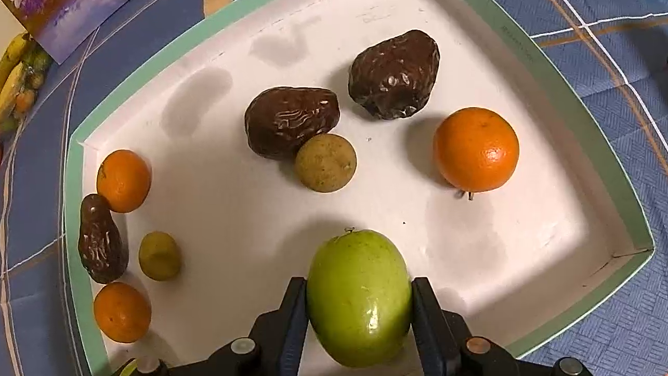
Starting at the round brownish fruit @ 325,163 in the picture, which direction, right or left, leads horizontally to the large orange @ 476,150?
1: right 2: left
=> 1
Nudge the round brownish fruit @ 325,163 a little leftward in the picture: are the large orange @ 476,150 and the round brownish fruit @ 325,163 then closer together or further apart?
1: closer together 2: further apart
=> 2
